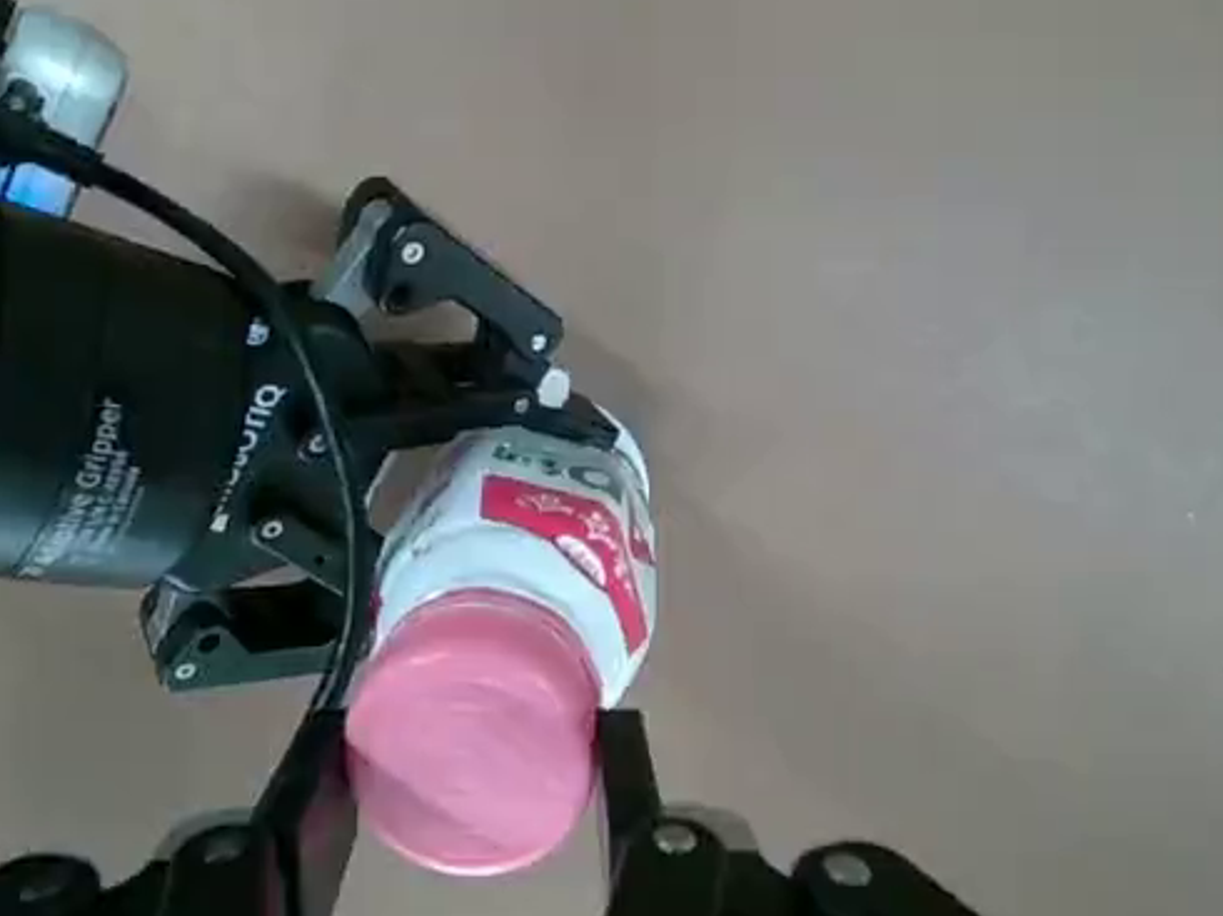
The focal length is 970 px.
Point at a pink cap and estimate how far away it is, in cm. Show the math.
Pixel: (470, 725)
Edge pixels: (348, 732), (592, 732)
Apparent size = 592 - 348 = 244 px
True size ≈ 3.6 cm
Distance from the camera = focal length × true size / apparent size = 970 × 3.6 / 244 = 14.3 cm
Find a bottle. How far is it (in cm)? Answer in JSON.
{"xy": [515, 605], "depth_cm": 15.6}
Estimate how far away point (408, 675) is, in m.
0.142
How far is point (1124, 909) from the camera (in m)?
0.350
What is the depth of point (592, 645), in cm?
16.9
